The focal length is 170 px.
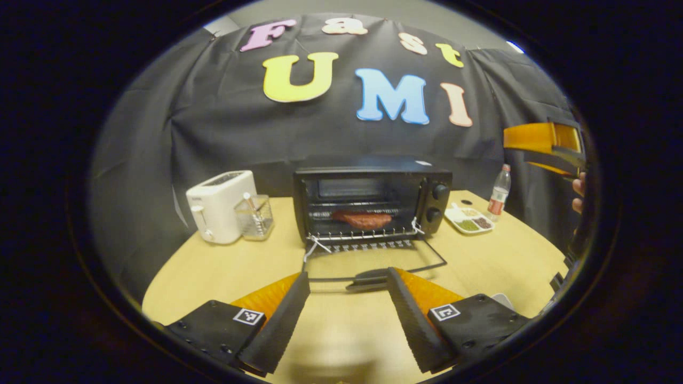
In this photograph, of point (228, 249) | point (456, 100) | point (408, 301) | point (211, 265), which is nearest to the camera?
point (408, 301)

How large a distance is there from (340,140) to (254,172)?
408 mm

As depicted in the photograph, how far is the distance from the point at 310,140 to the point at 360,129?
214 mm

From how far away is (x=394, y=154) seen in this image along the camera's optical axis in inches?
28.55

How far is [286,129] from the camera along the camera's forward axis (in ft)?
2.061

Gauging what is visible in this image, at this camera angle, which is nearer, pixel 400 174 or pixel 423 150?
pixel 400 174

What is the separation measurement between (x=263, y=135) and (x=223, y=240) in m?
0.489

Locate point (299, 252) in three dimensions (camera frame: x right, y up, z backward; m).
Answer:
(-0.101, -0.154, -0.378)

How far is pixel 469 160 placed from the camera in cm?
75.1

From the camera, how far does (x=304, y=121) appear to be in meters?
0.628

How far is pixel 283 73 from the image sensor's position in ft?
1.776

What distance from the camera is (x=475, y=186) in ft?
2.664

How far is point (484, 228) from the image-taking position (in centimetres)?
38.2

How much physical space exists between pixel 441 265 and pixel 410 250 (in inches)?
3.48

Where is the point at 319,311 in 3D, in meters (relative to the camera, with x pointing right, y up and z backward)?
(-0.036, -0.214, -0.215)

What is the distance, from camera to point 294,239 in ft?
1.409

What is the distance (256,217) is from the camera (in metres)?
0.397

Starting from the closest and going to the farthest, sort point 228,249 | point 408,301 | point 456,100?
point 408,301 → point 228,249 → point 456,100

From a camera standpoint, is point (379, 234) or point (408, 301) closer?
point (408, 301)

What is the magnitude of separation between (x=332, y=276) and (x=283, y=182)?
537 millimetres

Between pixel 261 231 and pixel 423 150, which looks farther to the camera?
pixel 423 150

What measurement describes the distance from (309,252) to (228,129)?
0.671 m

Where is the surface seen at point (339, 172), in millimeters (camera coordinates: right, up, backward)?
(-4, 49, -322)
